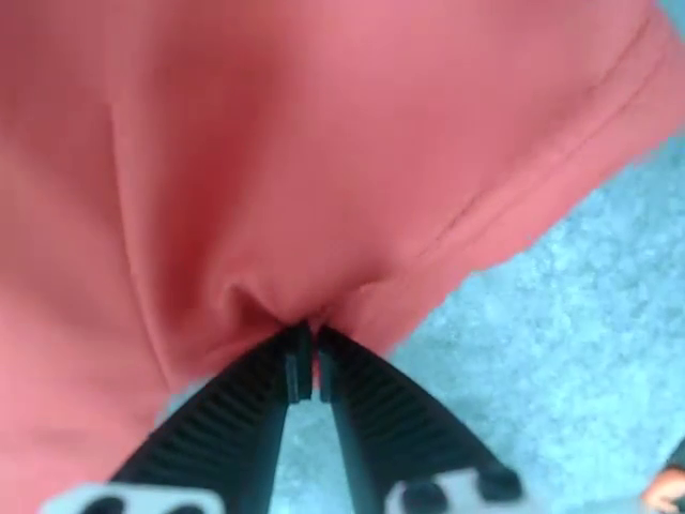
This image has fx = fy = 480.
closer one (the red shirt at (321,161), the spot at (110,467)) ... The red shirt at (321,161)
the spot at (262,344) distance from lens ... 12 cm
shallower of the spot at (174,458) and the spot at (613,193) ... The spot at (174,458)
